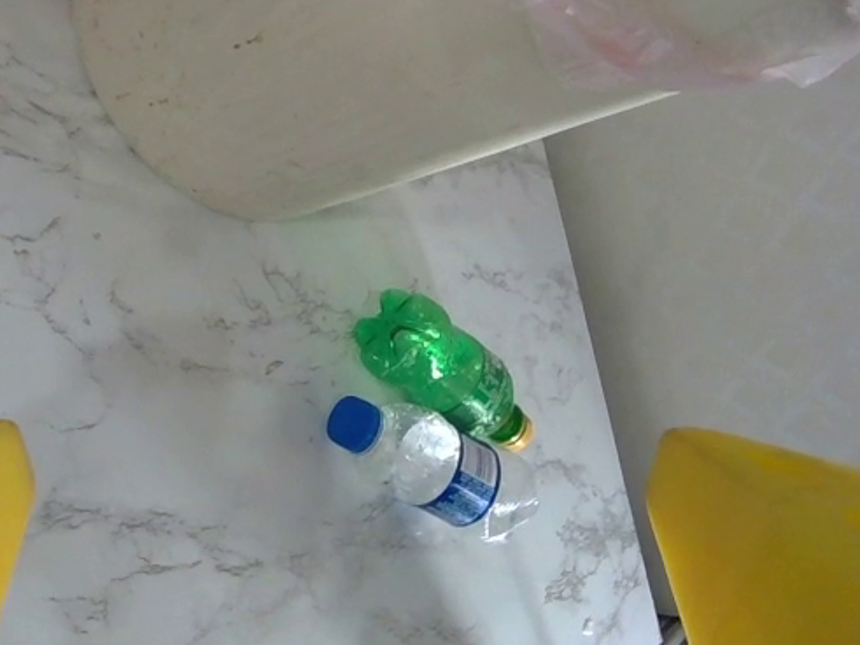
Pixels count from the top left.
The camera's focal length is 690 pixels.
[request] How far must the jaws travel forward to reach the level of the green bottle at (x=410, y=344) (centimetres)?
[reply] 26.9 cm.
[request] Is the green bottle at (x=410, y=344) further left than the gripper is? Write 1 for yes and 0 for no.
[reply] 0
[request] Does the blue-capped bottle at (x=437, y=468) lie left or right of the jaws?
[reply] Right.
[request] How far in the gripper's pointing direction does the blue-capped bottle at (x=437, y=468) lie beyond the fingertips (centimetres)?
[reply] 22.5 cm.
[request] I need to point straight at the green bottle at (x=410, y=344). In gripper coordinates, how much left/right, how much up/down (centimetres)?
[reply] 4.2 cm right, then 18.7 cm down.
